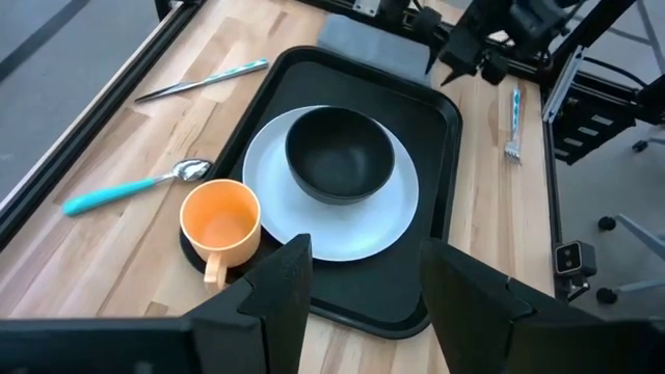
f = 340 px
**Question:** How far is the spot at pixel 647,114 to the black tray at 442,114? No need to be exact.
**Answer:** 0.50m

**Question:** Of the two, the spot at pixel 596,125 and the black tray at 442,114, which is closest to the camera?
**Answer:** the black tray at 442,114

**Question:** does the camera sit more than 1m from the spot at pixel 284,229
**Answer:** no

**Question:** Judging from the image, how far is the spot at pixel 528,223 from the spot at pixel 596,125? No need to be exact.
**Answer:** 0.42m

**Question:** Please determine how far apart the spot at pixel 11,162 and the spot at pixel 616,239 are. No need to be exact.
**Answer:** 2.71m

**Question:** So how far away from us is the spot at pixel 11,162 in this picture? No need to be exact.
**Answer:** 1.29m

